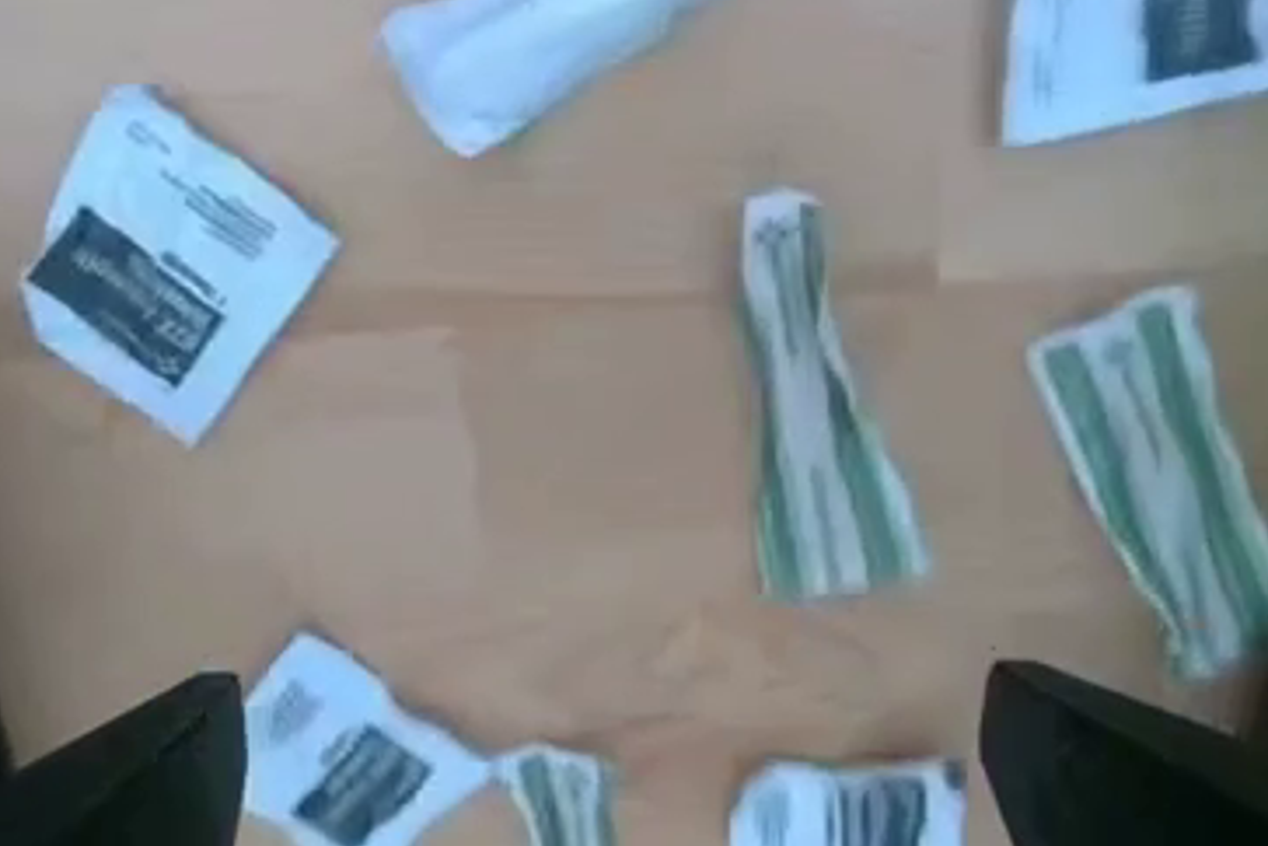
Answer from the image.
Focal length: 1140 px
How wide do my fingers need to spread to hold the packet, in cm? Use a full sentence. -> The packet is approximately 4.8 centimetres in width.
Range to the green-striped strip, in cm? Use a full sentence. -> The estimated depth of the green-striped strip from the camera is 22.8 centimetres.
